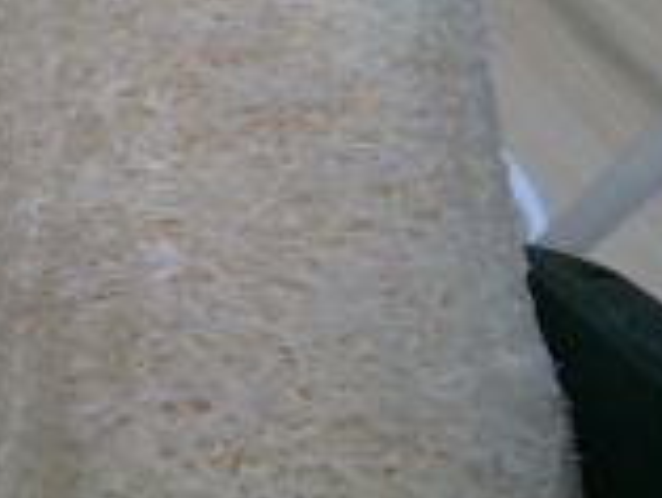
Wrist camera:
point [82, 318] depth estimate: 7 centimeters
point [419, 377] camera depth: 7 centimeters
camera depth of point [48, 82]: 8 centimeters
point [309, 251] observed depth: 8 centimeters
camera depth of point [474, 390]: 8 centimeters
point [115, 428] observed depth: 7 centimeters
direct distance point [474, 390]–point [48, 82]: 4 centimeters
